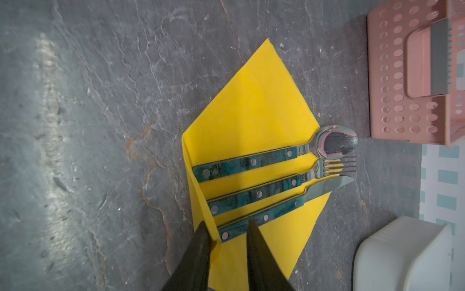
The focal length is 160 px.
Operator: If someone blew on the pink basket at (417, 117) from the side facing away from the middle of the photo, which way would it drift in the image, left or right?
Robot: Left
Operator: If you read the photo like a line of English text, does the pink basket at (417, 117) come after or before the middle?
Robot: After
